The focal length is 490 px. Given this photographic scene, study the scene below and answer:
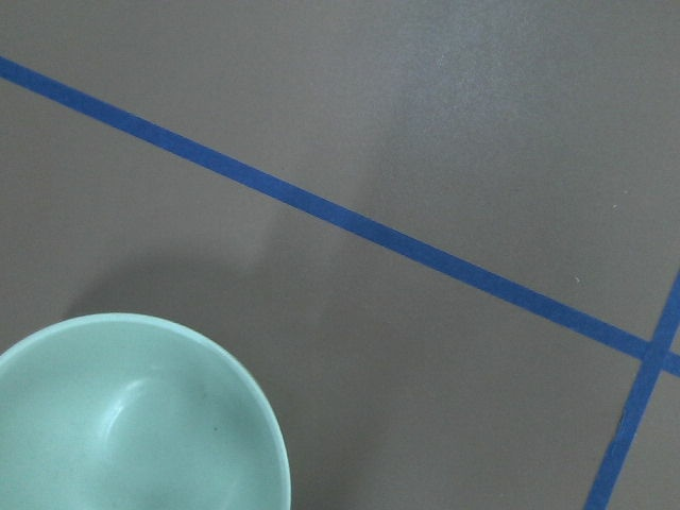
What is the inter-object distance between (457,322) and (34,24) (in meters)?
0.266

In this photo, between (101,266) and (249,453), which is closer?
(249,453)

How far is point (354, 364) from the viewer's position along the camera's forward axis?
0.241 meters

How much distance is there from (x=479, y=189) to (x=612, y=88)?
3.41 inches

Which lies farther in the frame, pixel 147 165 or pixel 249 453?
pixel 147 165

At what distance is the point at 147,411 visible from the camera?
229 mm

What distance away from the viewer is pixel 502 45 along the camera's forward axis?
0.252 m

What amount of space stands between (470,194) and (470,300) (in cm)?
5.3

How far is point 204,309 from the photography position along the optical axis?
9.57 inches

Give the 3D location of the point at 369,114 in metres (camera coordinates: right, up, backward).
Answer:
(0.015, 0.071, -0.250)

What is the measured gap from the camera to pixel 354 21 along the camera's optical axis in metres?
0.253

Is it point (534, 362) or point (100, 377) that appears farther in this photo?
point (534, 362)

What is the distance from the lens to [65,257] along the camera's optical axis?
245 millimetres

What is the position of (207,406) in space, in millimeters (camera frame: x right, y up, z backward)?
(-62, -72, -230)

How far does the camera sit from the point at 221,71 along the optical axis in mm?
251

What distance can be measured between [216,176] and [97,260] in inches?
2.86

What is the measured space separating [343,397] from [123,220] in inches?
5.55

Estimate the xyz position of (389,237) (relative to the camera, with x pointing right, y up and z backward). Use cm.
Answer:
(2.5, 0.8, -24.5)

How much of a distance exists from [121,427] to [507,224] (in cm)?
20.9

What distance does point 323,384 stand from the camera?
24.1 cm

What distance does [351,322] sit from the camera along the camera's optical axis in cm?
24.3
